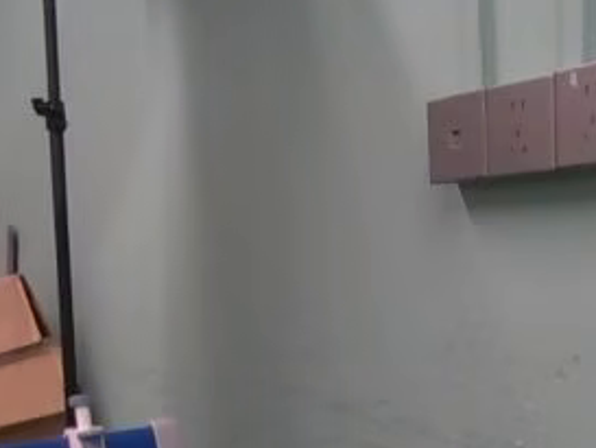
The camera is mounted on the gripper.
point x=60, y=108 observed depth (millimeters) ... 1166
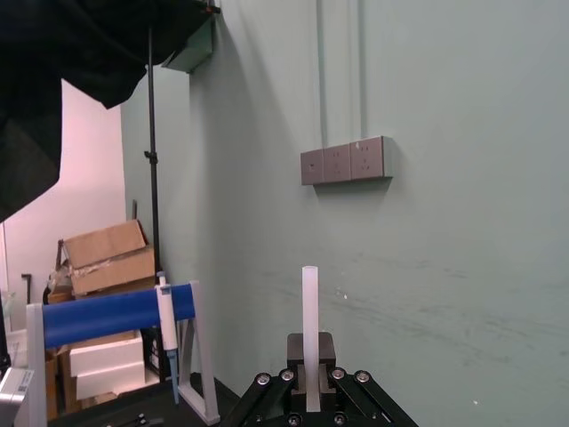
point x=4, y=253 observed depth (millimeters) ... 2121
